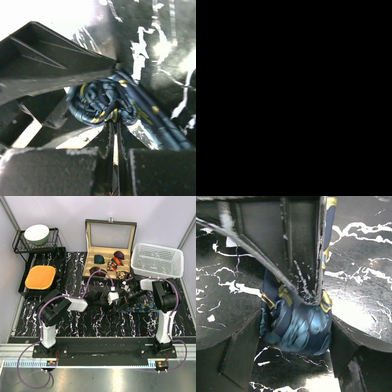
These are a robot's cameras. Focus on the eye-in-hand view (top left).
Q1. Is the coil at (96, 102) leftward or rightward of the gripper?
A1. left

